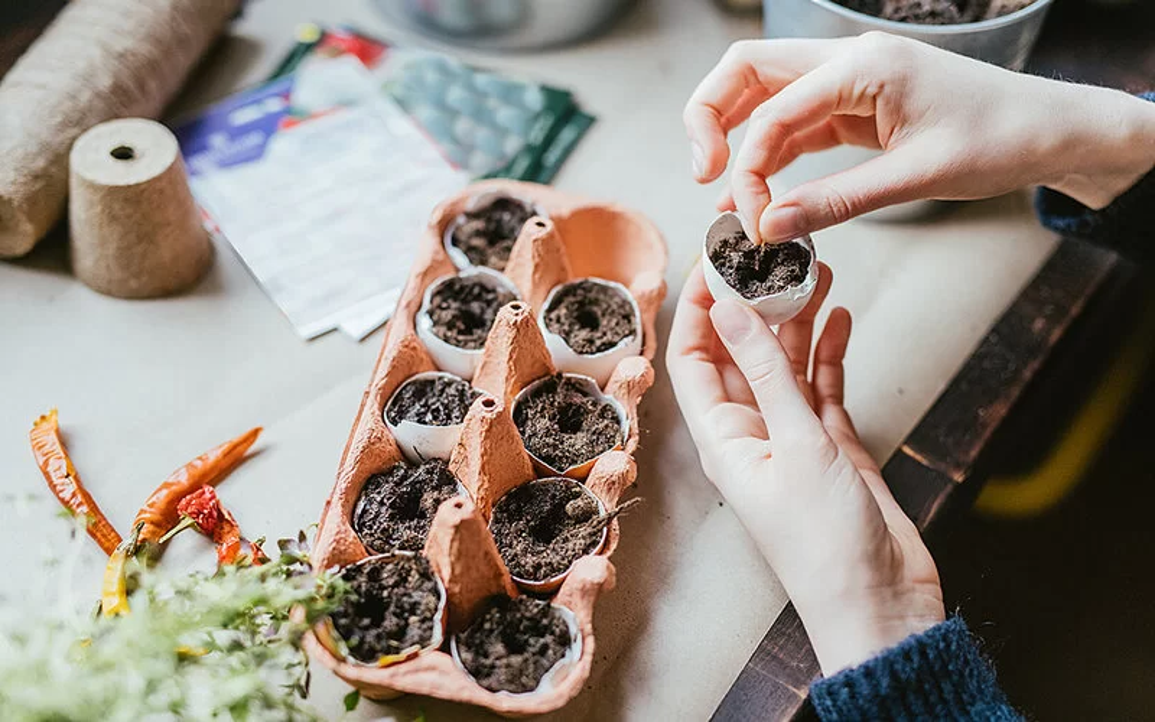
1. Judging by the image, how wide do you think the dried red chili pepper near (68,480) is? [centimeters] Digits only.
1.2
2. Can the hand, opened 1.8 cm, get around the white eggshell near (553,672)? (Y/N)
N
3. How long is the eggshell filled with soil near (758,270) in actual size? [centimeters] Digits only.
4.6
